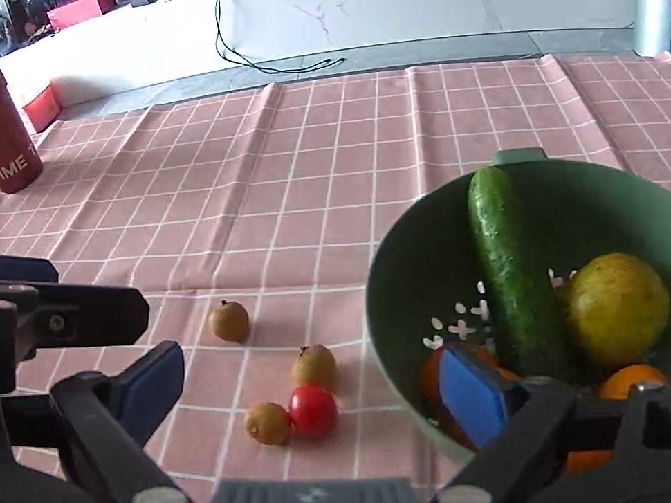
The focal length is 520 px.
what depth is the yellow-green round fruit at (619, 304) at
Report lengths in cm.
Roughly 22.5 centimeters.
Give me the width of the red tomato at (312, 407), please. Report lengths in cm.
Roughly 2.6 centimeters.
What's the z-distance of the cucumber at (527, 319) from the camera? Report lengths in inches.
Roughly 9.4 inches.
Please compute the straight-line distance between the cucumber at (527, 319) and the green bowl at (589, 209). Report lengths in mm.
Roughly 90 millimeters.
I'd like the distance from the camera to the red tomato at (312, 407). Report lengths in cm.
Roughly 26.4 centimeters.
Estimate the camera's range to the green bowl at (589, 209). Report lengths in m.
Roughly 0.280 meters.
